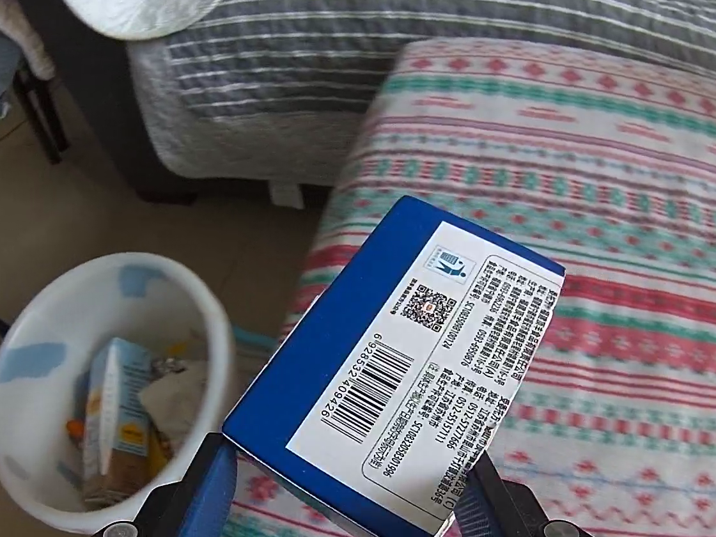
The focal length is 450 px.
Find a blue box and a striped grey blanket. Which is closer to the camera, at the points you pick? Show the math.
Blue box: at (374, 409), depth ~ 10.9 cm
Striped grey blanket: at (268, 14), depth ~ 35.2 cm
Depths: 10.9 < 35.2
Closer: blue box
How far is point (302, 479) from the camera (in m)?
0.102
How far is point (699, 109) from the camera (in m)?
0.227
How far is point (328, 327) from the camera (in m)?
0.119
